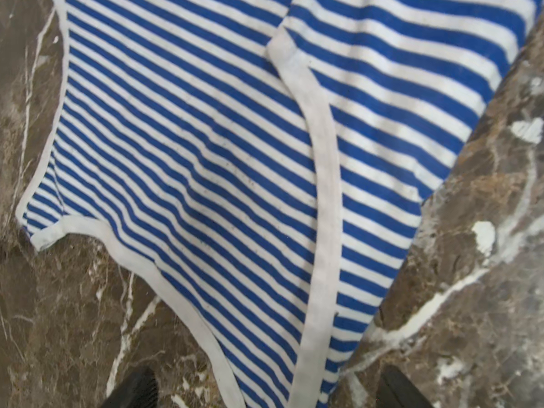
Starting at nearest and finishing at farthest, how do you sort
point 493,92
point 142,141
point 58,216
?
point 493,92
point 142,141
point 58,216

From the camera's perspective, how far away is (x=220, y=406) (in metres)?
0.18

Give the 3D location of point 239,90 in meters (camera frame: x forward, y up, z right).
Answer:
(0.163, 0.057, -0.017)

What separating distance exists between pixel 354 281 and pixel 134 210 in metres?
0.15

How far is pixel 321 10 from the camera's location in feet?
0.47

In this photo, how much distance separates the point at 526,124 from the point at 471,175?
0.92 inches

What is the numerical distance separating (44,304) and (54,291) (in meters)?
0.02

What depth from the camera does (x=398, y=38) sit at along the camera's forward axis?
12.9 cm

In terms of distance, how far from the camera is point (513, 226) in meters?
0.12

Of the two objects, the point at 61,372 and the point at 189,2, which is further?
the point at 61,372

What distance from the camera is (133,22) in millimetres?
195

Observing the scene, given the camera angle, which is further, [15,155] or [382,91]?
[15,155]

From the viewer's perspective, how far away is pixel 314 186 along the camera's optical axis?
14.7cm

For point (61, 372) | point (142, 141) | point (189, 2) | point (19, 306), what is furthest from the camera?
point (19, 306)

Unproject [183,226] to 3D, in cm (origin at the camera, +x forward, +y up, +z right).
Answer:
(18.4, -1.3, -5.4)

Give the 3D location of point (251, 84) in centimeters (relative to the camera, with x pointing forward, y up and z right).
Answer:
(16.0, 5.8, -1.1)

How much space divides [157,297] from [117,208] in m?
0.07

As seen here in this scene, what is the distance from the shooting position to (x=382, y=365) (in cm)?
13.9

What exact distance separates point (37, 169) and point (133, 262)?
0.418 ft

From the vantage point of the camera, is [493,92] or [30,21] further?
[30,21]

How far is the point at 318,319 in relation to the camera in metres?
0.14

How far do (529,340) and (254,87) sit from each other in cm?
15.4

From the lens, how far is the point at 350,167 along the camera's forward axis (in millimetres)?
139
